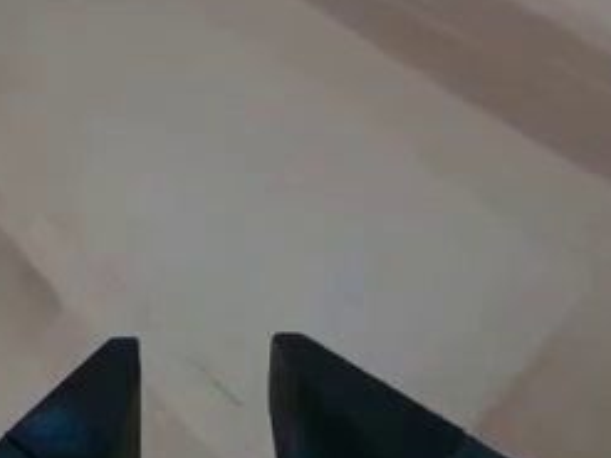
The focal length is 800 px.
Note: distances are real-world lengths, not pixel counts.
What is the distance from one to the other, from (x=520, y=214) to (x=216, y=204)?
0.08 meters

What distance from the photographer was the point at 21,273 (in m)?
0.23

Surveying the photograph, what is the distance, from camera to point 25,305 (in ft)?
0.75

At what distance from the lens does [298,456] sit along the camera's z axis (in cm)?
9.4

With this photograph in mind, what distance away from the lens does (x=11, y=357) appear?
22.7 centimetres

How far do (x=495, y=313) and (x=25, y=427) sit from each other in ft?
0.49

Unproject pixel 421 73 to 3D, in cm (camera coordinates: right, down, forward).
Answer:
(2.9, -4.1, 22.2)

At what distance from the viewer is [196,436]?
212 millimetres

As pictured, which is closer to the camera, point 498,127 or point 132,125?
point 498,127

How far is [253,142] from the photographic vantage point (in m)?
0.23

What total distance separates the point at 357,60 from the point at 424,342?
0.08 metres

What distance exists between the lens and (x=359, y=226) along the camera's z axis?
0.707ft

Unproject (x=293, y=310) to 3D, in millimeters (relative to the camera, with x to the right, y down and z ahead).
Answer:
(-4, 21, 214)

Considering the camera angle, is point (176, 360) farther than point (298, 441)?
Yes

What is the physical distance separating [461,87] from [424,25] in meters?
0.02

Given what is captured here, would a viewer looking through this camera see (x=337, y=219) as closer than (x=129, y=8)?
Yes

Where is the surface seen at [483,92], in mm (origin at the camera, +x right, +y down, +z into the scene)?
(43, -34, 217)

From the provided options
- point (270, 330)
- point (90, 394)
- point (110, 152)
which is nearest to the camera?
point (90, 394)

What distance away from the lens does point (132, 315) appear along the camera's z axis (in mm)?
222

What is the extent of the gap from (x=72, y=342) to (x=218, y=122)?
0.08 meters

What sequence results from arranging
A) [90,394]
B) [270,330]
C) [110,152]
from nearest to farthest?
[90,394]
[270,330]
[110,152]

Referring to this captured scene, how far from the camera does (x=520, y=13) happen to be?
220 mm

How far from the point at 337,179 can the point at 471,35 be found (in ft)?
0.16
